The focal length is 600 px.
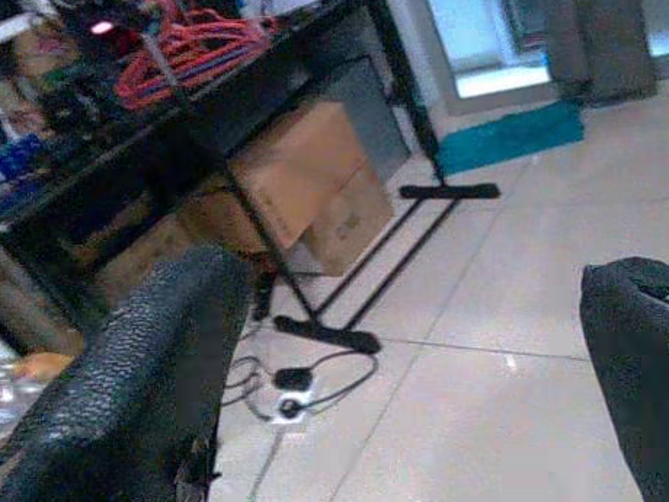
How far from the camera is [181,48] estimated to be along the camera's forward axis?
3.971ft

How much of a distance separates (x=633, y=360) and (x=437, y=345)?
127.1cm

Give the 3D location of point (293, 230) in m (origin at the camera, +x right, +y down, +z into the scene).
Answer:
(-0.104, -0.054, 1.542)

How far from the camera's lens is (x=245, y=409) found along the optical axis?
1423mm

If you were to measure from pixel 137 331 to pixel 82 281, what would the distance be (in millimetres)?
1183

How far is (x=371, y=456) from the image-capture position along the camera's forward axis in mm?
1157

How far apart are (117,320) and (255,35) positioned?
1177mm

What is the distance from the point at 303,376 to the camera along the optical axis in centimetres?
132.6

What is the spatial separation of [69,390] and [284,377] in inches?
51.53

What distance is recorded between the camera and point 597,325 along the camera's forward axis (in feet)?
0.30

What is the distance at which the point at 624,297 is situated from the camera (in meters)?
0.08

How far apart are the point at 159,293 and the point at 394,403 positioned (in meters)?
1.21

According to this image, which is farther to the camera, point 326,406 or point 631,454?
point 326,406

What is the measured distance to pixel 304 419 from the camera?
4.302 feet

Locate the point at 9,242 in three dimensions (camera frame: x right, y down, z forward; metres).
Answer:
(-0.564, -0.016, 1.061)

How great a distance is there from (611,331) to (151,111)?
1308mm

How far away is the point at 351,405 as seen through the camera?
1289mm

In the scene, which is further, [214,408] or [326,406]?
[326,406]

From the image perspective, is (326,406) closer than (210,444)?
No

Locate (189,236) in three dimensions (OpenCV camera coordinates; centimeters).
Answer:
(-38.7, -4.1, 162.4)

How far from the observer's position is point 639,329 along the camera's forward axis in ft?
0.25
